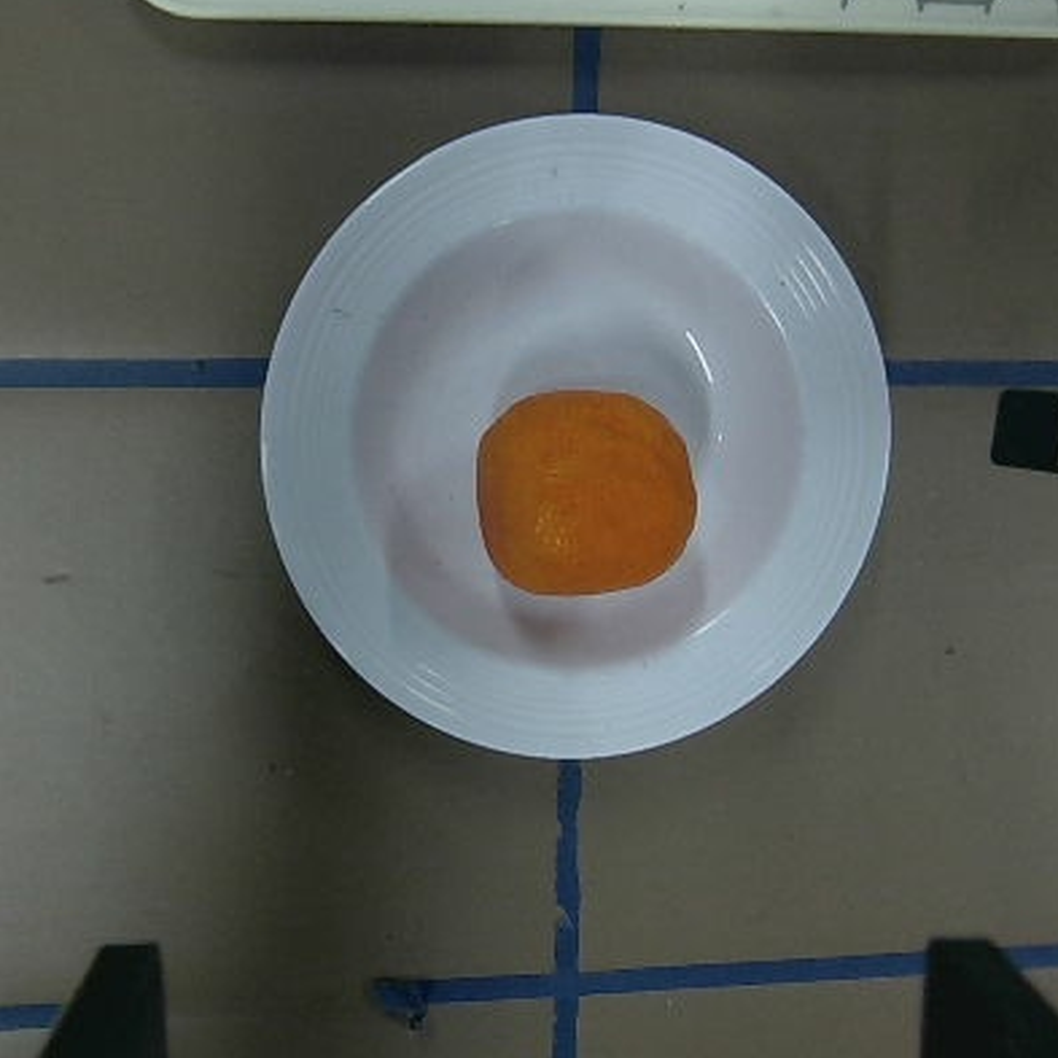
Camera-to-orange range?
about 0.403m

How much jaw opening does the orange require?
about 0.072m

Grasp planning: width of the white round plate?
about 0.222m

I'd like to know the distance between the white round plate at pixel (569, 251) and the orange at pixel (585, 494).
about 0.095m

